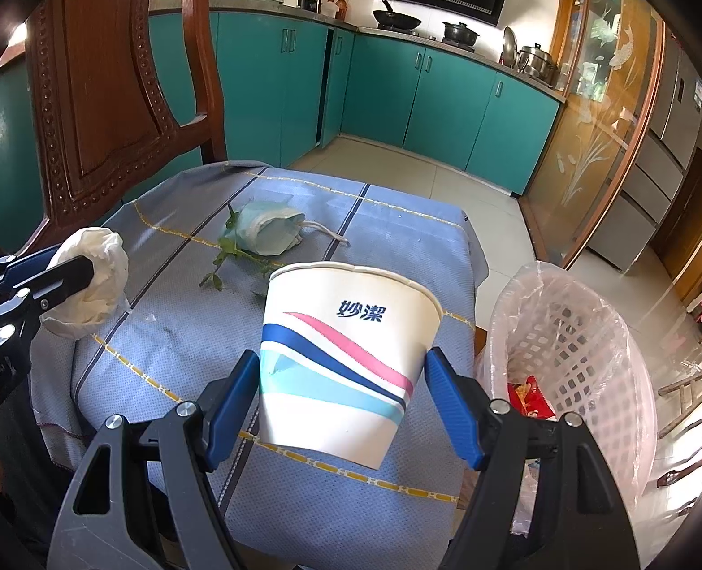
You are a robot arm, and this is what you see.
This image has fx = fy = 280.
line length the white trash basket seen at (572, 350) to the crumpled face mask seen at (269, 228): 39 cm
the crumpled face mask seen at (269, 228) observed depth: 23 cm
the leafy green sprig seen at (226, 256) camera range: 23 cm
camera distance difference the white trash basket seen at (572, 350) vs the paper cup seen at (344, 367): 17 cm
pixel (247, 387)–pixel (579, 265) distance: 174 cm
